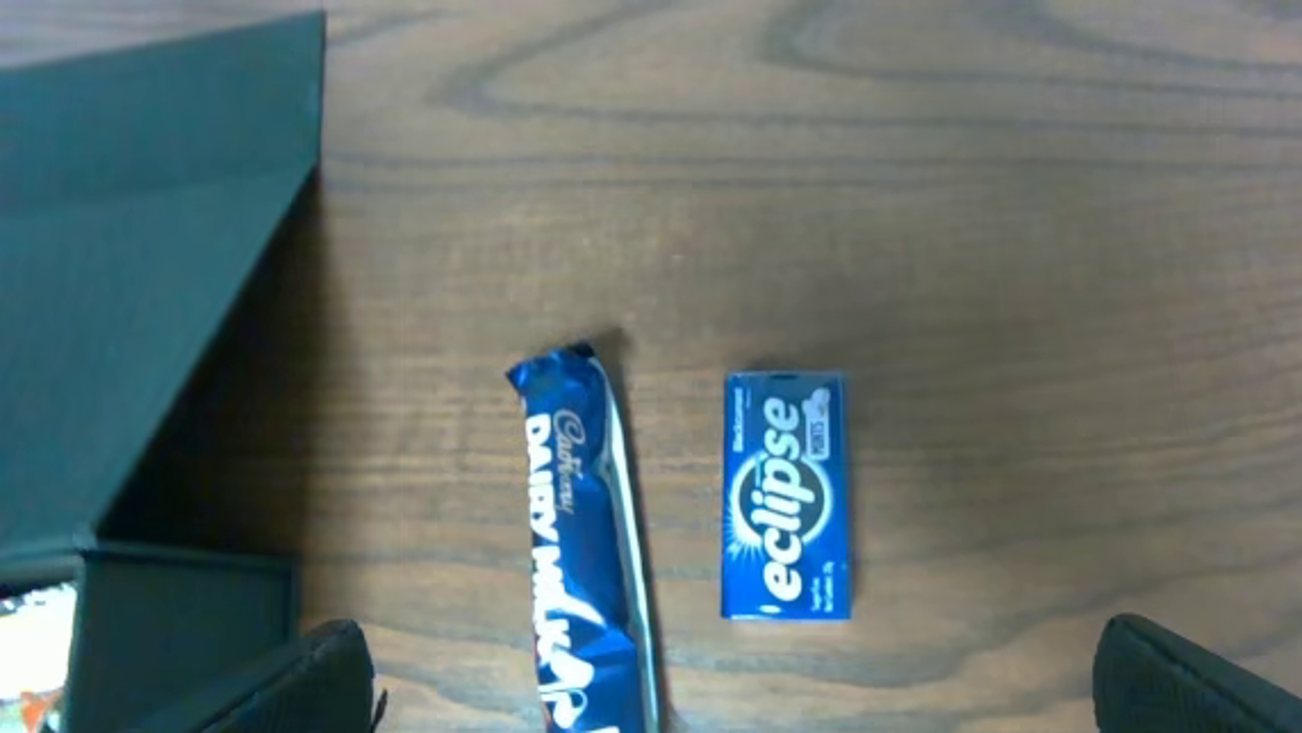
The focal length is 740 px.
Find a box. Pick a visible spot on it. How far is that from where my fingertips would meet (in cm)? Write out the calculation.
Where the fingertips would meet: pixel (719, 677), depth ≈ 9.5 cm
Box: pixel (786, 454), depth ≈ 23.1 cm
Forward = object depth - fingertip depth = 23.1 - 9.5 = 13.6 cm
Right of the fingertips ≈ 2.0 cm
Down from the fingertips ≈ -2.0 cm
Straight-line distance = sqrt(forward^2 + right^2 + down^2) = sqrt(13.6^2 + 2.0^2 + (-2.0)^2) = 13.9 cm
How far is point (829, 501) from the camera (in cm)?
22.7
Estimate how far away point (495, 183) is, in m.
0.295
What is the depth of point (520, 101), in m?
0.305
